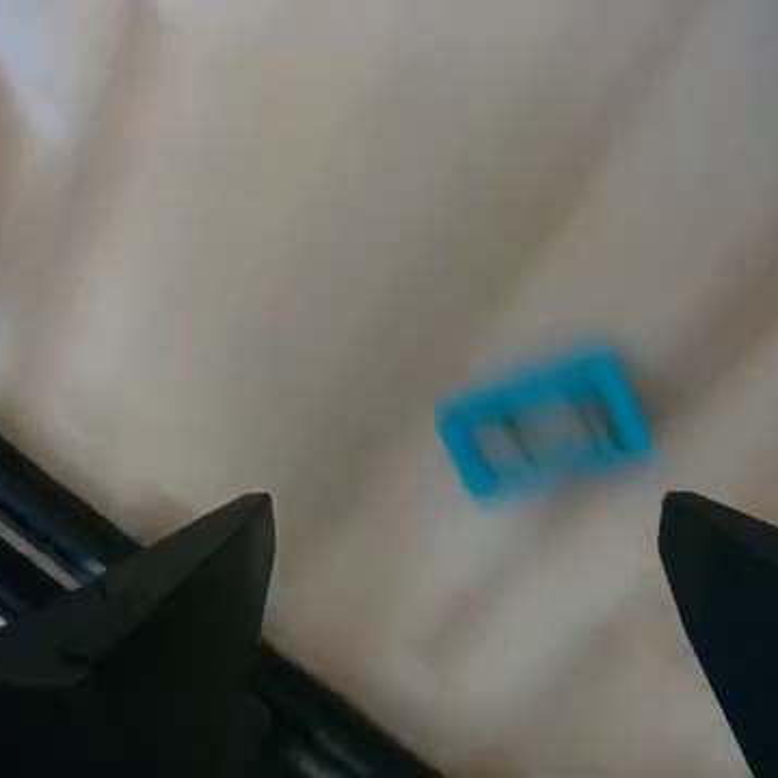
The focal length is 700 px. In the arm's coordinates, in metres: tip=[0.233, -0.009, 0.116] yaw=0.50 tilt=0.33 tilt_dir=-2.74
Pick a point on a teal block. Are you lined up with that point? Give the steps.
Teal block: pixel (543, 422)
Where the gripper would land: (568, 333)
Gap right in the image ≈ -0.005 m
Gap up in the image ≈ -0.028 m
Image right, in the arm's axes = (cos(yaw), sin(yaw)) = (cos(0.50), sin(0.50)) = (0.878, 0.479)
Image up, in the arm's axes = (-sin(yaw), cos(yaw)) = (-0.479, 0.878)
Move = gap right × image right + gap up × image up = -0.005 × (0.878, 0.479) + (-0.028) × (-0.479, 0.878) = (0.009, -0.027) m
Target = tip + move = (0.233, -0.009) + (0.009, -0.027) = (0.242, -0.036) m
Distance to move = √(0.009² + (-0.027)²) = 0.028 m
Lined up (within 0.02 m)? 0.028 ≥ 0.02, so no
